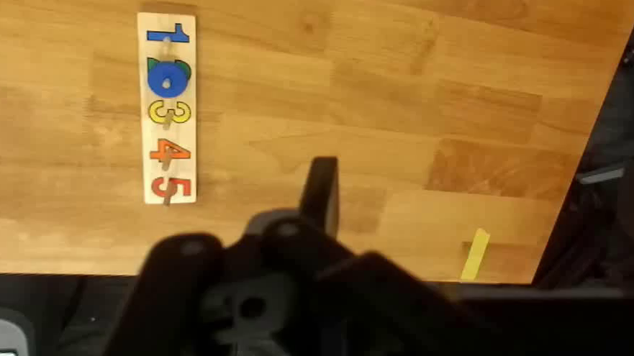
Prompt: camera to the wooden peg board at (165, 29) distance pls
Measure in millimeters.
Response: approx. 531mm

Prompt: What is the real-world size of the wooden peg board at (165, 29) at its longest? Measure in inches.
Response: approx. 8.5in

